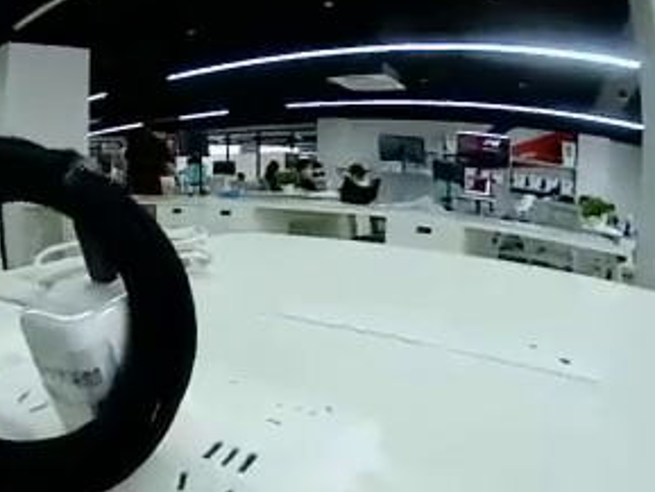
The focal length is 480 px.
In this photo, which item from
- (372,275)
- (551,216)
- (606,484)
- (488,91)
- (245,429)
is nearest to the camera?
(245,429)

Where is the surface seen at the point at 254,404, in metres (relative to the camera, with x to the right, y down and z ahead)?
(-0.026, 0.058, 0.168)

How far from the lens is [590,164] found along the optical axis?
479.0 centimetres

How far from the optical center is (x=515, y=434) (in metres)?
0.225

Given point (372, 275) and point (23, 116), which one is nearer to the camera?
point (372, 275)

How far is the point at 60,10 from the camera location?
361.7 centimetres

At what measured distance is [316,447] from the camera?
0.487ft

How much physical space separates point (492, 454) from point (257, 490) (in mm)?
131

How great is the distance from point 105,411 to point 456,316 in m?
0.378

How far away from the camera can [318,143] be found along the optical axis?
556.2 cm

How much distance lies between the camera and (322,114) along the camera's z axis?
556.2 cm

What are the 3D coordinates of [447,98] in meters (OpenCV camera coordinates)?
(1.444, -1.755, 5.358)

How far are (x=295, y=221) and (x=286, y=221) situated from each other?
0.333 feet

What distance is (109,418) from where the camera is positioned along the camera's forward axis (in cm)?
11.8

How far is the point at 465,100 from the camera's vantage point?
5.300 meters

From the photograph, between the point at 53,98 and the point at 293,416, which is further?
the point at 53,98

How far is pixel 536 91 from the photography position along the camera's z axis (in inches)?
198.69

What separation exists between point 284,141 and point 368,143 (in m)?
0.957

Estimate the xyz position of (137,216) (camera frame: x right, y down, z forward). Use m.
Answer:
(-0.054, -0.010, 0.131)

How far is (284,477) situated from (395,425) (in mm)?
110

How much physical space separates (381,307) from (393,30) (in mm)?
4645

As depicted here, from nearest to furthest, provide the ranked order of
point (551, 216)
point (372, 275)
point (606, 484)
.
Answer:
point (606, 484), point (372, 275), point (551, 216)

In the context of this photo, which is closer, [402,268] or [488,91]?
[402,268]
